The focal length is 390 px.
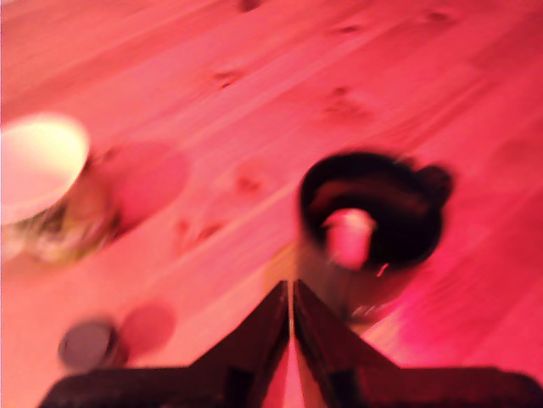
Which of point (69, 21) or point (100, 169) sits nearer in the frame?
point (100, 169)

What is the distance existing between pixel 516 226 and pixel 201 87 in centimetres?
31.8

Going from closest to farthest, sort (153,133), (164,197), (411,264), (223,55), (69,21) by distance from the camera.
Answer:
(411,264) → (164,197) → (153,133) → (223,55) → (69,21)

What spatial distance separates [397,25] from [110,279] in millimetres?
413

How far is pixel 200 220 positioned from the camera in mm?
319

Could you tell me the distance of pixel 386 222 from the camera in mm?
256

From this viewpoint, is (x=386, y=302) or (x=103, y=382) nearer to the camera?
(x=103, y=382)

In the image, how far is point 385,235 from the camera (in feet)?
0.86

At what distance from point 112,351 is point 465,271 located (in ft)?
0.81

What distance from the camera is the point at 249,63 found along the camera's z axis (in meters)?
0.43

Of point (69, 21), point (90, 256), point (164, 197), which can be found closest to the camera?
point (90, 256)

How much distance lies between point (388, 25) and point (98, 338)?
1.440 feet

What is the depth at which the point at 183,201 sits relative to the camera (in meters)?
0.33

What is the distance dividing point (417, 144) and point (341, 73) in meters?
0.12

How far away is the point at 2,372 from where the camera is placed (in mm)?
258

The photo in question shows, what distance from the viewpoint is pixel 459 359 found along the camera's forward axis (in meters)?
0.26

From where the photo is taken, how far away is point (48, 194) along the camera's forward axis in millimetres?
316

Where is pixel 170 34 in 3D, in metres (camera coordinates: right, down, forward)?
(-0.119, -0.201, 0.459)

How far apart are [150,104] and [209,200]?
0.449 ft

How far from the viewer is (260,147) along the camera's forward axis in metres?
0.36

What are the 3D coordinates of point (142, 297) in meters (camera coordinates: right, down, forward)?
(-0.094, 0.069, 0.285)

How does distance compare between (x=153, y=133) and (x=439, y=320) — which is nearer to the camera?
(x=439, y=320)

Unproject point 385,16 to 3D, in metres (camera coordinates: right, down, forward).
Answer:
(0.138, -0.224, 0.464)
